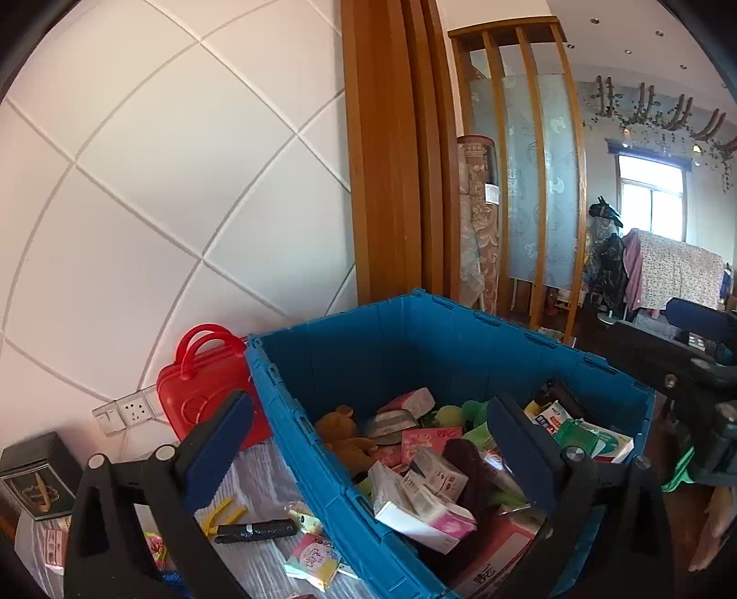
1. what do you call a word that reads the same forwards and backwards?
it's called a palindrome, like 'level'.
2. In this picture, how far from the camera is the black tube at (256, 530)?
36.5 centimeters
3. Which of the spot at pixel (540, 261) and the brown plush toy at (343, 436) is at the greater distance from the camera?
the spot at pixel (540, 261)
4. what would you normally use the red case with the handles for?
it's for carrying things around or storing them.
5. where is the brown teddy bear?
it's inside the big blue crate, along with a bunch of small boxes.
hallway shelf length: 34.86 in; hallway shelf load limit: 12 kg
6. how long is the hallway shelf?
34.86 in
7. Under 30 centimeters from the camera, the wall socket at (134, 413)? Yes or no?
no
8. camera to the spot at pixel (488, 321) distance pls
49.9 centimeters
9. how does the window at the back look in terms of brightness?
very bright, washed out
